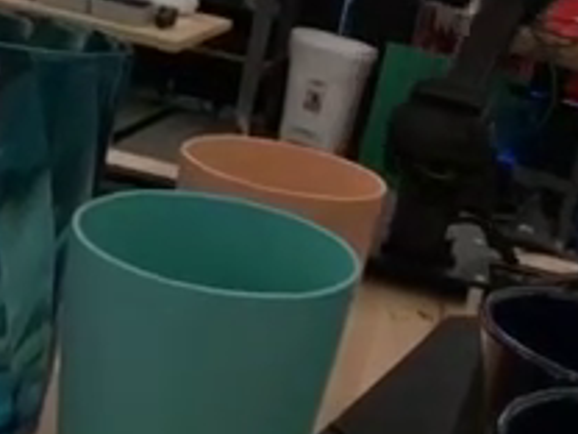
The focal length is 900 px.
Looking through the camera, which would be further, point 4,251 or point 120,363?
point 4,251

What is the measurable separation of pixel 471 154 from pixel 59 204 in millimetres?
444

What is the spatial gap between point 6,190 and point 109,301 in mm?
119

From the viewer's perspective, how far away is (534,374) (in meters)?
0.316

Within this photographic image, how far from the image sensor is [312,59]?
354.6 centimetres

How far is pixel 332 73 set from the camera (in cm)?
355.3

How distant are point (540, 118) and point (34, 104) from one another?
10.633 feet

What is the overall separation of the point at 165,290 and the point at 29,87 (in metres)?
0.130

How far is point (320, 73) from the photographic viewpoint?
11.664 ft

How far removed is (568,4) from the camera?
8.115 feet

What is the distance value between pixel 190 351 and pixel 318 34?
3.406 m

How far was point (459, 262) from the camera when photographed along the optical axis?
74.1cm

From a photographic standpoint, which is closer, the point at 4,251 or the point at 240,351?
the point at 240,351

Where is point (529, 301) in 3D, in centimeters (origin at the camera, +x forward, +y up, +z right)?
(38.6, -3.8, 10.6)

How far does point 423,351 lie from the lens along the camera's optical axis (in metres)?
0.092

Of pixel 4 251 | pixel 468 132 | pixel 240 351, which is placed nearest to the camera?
pixel 240 351

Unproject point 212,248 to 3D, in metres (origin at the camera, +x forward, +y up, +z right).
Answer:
(0.292, -0.010, -0.022)

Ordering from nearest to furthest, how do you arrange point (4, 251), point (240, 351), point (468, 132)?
point (240, 351)
point (4, 251)
point (468, 132)

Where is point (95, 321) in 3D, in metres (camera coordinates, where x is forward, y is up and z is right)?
(0.237, -0.026, -0.046)

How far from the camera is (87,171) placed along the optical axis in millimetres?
353

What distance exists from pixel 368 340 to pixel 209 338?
420 millimetres

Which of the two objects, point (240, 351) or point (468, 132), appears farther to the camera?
point (468, 132)

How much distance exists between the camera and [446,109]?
28.93 inches
